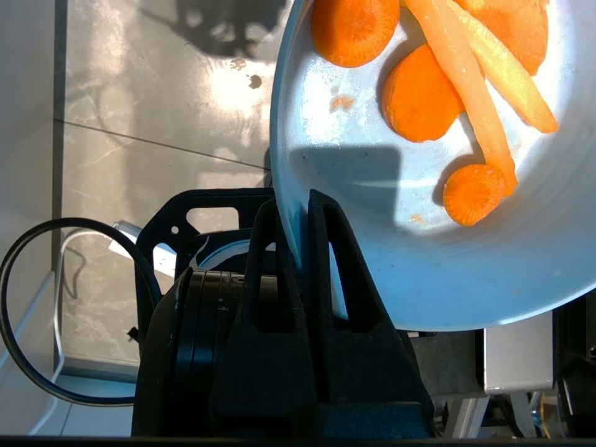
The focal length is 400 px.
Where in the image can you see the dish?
(486, 249)

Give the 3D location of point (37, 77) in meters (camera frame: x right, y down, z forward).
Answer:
(-0.336, -0.188, 0.492)

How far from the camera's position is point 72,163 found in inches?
26.38

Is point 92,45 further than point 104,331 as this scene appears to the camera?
No

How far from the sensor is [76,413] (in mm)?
815

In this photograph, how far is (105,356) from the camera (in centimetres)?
92.4

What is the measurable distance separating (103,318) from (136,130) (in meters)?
0.447

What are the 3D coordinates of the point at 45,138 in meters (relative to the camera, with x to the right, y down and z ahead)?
(-0.365, -0.122, 0.551)

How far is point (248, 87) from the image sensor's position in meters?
0.647

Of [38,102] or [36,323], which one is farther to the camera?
[36,323]

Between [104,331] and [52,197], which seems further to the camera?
[104,331]

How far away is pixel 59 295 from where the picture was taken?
2.662 feet

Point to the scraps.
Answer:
(478, 111)

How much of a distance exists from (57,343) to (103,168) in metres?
0.334

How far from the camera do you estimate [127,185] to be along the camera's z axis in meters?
0.707

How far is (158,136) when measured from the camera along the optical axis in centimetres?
66.7

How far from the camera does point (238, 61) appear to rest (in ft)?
2.048

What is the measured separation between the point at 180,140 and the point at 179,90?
84 mm

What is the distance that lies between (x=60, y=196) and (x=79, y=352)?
426 millimetres
